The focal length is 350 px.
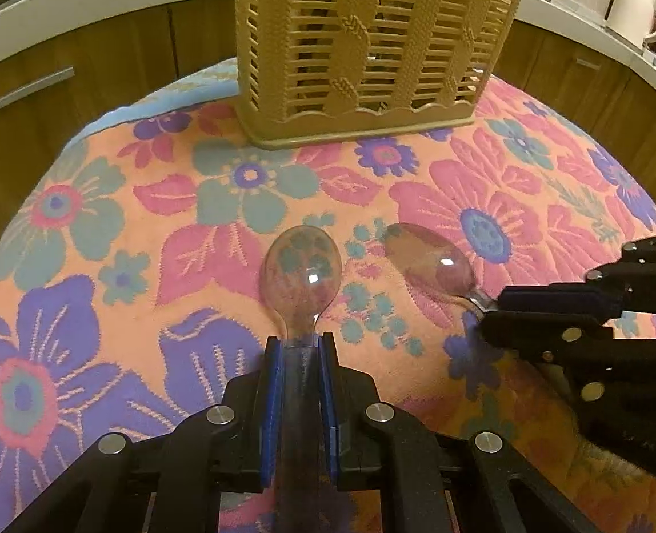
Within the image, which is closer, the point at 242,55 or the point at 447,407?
the point at 447,407

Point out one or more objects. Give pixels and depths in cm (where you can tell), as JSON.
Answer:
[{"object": "tan slotted utensil basket", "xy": [371, 24], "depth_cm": 15.1}, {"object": "white counter", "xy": [74, 8], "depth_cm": 18.3}, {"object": "white mug", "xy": [637, 10]}, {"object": "floral cloth", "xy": [74, 283], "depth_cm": 13.3}]

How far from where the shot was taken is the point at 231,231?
0.530 ft

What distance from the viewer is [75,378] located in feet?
0.362

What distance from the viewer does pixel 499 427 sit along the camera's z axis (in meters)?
0.125

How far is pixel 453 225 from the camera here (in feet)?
0.604

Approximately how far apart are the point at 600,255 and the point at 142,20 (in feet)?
1.425

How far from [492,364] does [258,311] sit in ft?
0.348

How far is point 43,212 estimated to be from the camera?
150mm

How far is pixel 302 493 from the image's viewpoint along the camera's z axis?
0.330ft

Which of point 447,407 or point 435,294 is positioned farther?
point 435,294

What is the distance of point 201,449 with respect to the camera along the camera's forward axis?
0.064 metres

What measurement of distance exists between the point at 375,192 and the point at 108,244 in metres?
0.143

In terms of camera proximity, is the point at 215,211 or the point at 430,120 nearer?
the point at 215,211

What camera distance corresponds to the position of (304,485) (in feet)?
0.334

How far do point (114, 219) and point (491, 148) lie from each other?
10.12 inches

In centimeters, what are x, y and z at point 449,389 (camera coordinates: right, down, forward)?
(5.1, 5.0, 13.3)

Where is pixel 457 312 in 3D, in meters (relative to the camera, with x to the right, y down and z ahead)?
(0.060, 0.021, 0.153)
